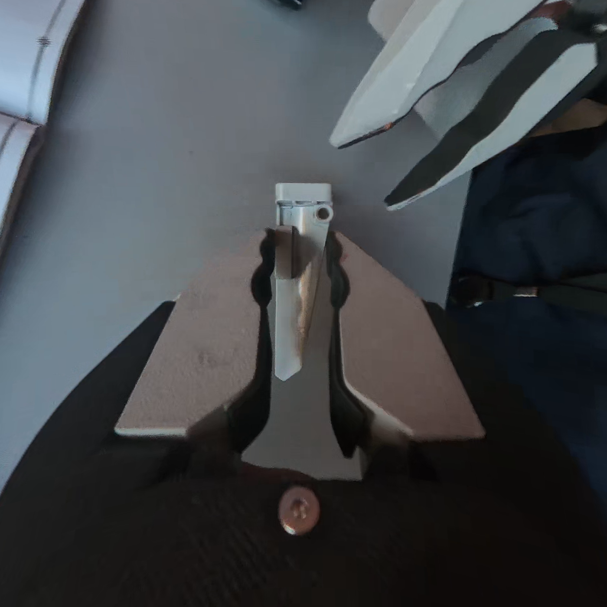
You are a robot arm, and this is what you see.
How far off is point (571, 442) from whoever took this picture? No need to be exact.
10 inches
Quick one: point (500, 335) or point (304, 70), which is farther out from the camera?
point (500, 335)
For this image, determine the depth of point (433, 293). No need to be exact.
9 inches
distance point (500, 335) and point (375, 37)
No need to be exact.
9 inches
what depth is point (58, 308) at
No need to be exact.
6 inches
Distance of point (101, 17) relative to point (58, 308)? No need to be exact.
5 inches
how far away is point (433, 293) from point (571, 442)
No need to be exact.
5 inches
